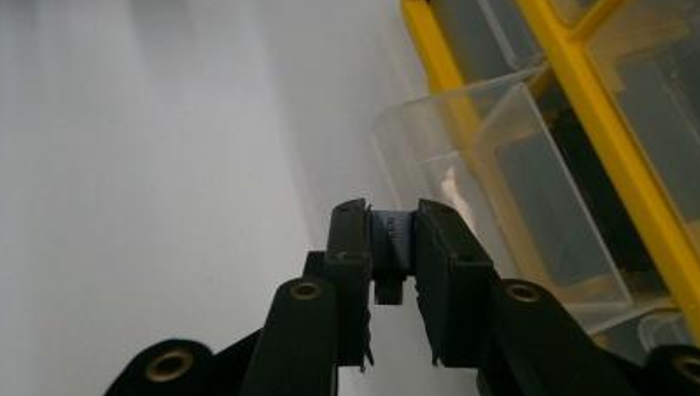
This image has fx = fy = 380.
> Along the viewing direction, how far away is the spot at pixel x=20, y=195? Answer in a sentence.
It's about 24.8 centimetres away.
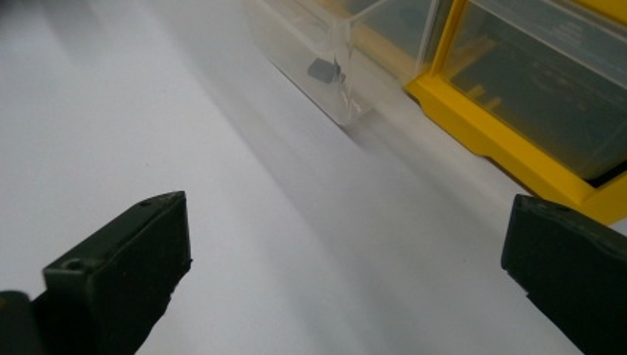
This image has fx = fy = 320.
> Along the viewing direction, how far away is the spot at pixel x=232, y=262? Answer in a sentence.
It's about 19.8 centimetres away.
